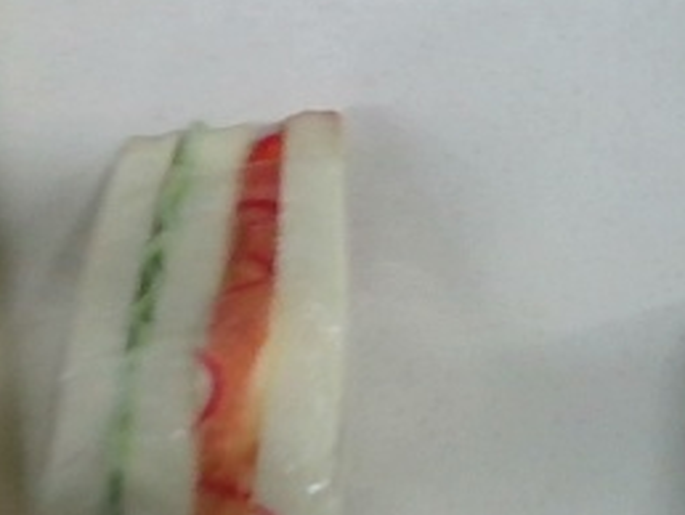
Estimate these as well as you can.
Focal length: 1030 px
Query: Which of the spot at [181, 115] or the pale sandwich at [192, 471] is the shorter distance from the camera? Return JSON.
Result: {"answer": "pale sandwich at [192, 471]"}
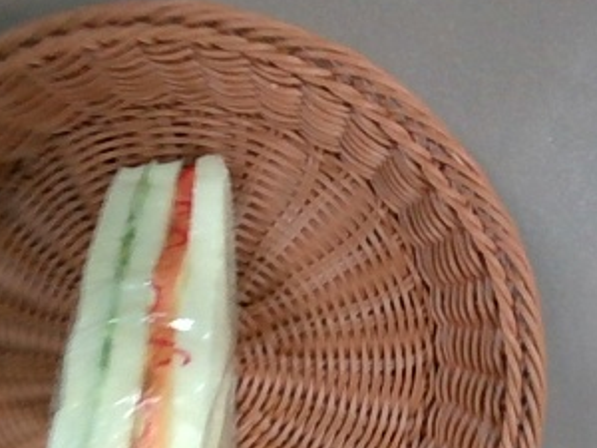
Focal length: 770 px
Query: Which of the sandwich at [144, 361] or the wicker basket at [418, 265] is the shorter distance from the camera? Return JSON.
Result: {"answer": "sandwich"}
